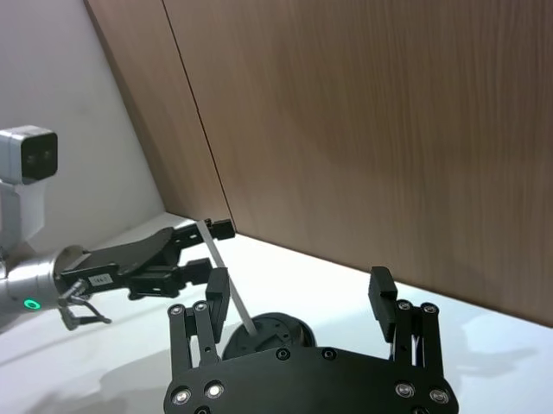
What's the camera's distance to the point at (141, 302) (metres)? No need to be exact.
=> 0.66
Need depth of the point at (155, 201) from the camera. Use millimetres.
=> 1024
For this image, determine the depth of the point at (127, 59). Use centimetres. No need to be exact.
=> 79
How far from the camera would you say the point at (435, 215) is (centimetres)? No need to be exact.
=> 41
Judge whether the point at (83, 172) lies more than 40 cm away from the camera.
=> yes
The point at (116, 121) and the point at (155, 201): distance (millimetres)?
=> 252
